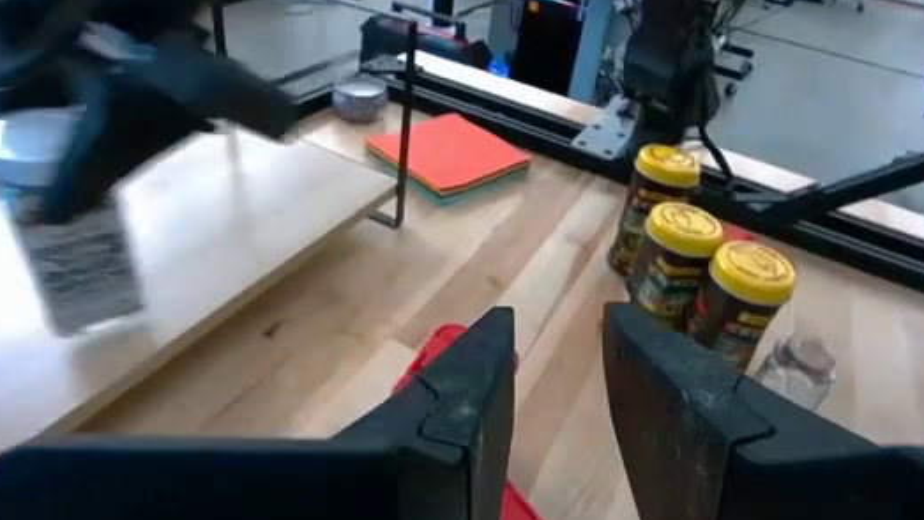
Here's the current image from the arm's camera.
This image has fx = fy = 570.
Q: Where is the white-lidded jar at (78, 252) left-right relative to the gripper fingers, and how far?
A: left by 22.1 cm
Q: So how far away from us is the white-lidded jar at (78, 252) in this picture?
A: 28.2 cm
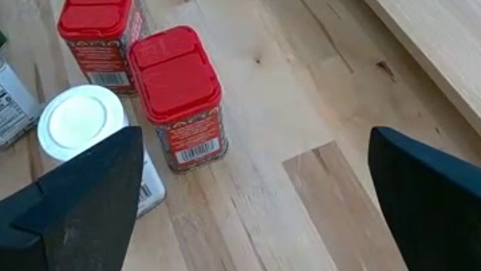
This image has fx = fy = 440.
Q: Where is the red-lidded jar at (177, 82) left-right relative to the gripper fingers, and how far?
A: left by 3.5 cm
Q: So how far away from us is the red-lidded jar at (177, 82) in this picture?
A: 26.1 cm
